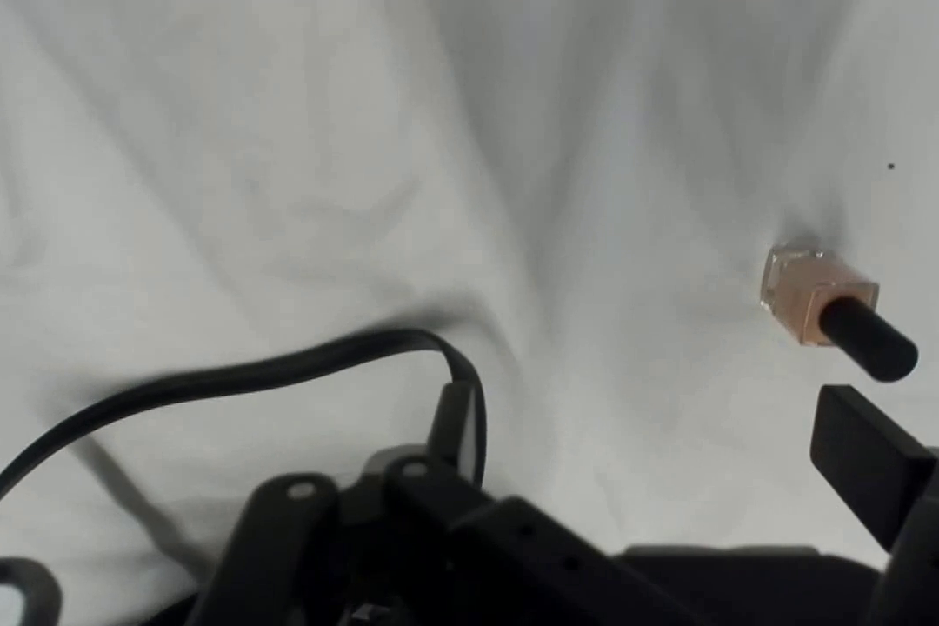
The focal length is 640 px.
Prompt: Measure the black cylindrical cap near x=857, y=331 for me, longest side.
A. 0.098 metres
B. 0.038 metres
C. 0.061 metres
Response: B

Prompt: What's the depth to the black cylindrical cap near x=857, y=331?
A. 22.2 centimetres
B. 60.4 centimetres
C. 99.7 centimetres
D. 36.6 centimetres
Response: A

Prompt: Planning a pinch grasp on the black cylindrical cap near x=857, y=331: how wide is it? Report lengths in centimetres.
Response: 1.7 centimetres

